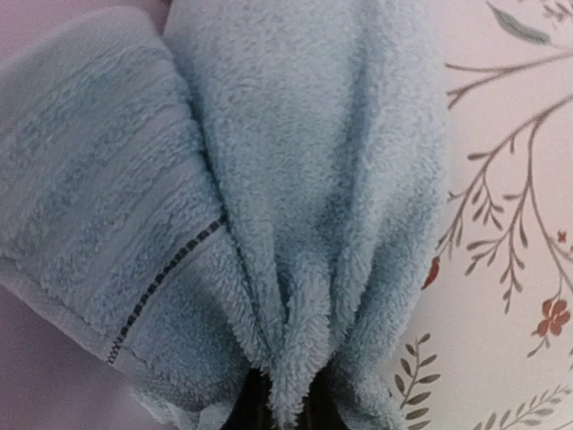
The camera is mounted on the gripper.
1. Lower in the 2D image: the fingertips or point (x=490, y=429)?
Point (x=490, y=429).
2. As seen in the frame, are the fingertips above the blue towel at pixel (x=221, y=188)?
No.
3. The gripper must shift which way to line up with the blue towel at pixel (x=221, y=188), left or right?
Left.
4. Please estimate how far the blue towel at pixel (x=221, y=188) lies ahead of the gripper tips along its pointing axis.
1.7 cm.
